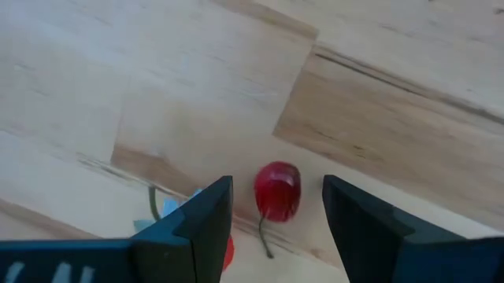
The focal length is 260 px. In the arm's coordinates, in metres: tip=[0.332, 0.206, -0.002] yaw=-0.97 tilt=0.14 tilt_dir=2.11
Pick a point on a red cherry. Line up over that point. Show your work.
Red cherry: at (277, 189)
Where the gripper would land: (279, 187)
Error right in the picture: about 0.000 m
Error up in the picture: about 0.006 m
Picture right, in the arm's axes = (cos(yaw), sin(yaw)) = (cos(-0.97), sin(-0.97)) = (0.565, -0.825)
Picture up, in the arm's axes = (-sin(yaw), cos(yaw)) = (0.825, 0.565)
Move = error right * picture right + error up * picture up = 0.000 * (0.565, -0.825) + 0.006 * (0.825, 0.565) = (0.005, 0.003) m
Target = tip + move = (0.332, 0.206) + (0.005, 0.003) = (0.337, 0.209) m
Distance to move = sqrt(0.005^2 + 0.003^2) = 0.006 m
Already lined up (within 0.02 m)? 0.006 < 0.02, so yes
